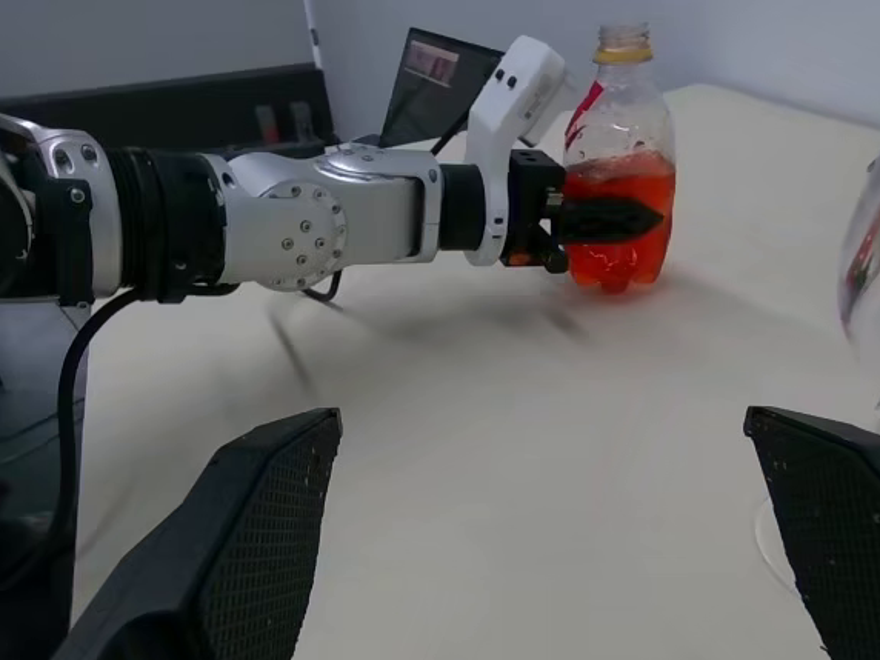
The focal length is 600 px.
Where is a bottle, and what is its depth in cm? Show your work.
Location: (622, 136)
Edges: (563, 160), (674, 160)
Span in pixels = 674 - 563 = 111 px
Real span ≈ 6.3 cm
Distance = focal length × real span / span in pixels = 600 × 6.3 / 111 = 34.1 cm
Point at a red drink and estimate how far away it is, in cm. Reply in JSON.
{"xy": [611, 259], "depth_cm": 35.8}
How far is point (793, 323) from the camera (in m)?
0.348
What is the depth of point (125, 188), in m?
0.237
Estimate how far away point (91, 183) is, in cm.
22.8
